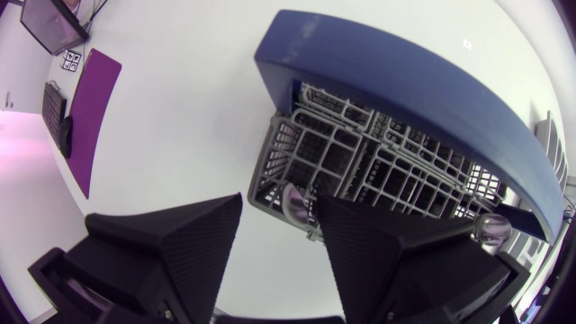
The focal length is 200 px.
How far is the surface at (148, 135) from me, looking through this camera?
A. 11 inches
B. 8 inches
A. 11 inches
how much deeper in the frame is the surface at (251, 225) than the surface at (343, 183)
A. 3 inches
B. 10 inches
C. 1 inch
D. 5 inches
D. 5 inches
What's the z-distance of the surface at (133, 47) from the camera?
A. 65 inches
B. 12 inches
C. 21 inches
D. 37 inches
B. 12 inches
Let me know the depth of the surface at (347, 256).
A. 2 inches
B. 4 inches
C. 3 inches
C. 3 inches
